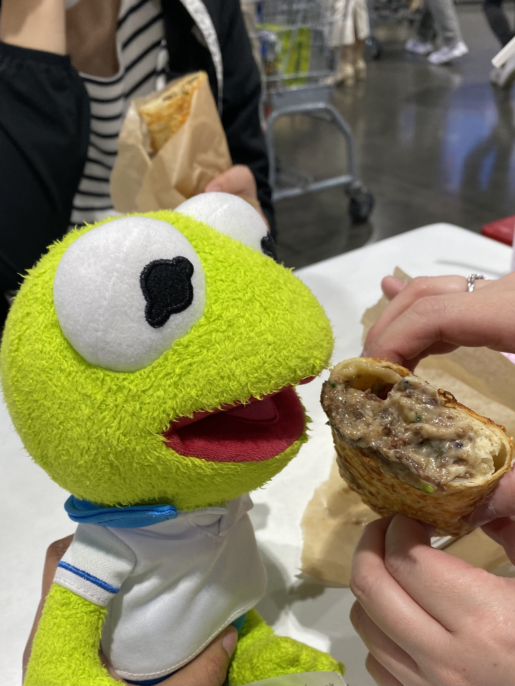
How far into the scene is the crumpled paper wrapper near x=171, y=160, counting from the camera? 77.4 centimetres.
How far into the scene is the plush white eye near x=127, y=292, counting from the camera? 41.9 centimetres.
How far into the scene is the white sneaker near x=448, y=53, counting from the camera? 369.0 centimetres.
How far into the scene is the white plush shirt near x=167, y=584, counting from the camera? 49.0 centimetres.
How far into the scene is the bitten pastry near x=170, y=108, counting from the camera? 78.3 centimetres.
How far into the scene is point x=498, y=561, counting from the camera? 61.0 centimetres.
